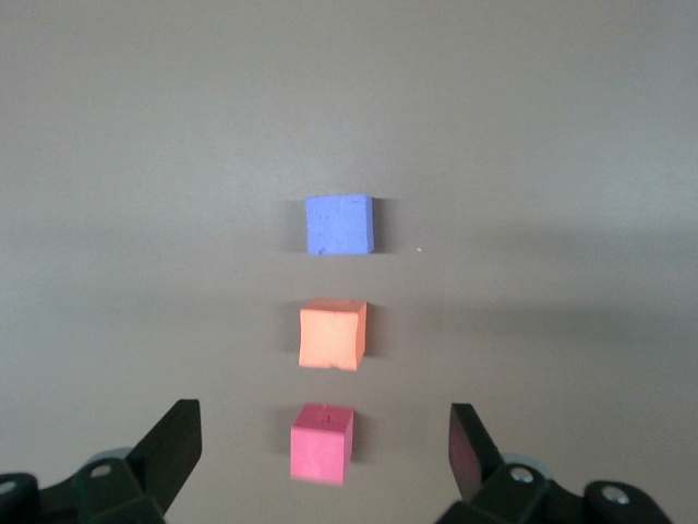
The estimated depth of the surface at 494,374 from the camera is 47.5 cm.
Of the two, the surface at 109,349 and the surface at 543,284, the farther is the surface at 109,349.
Between the surface at 63,250 and the surface at 544,32, the one lying at greater depth is the surface at 63,250.
The z-distance from the camera to the surface at 565,356 is 46.0 cm.
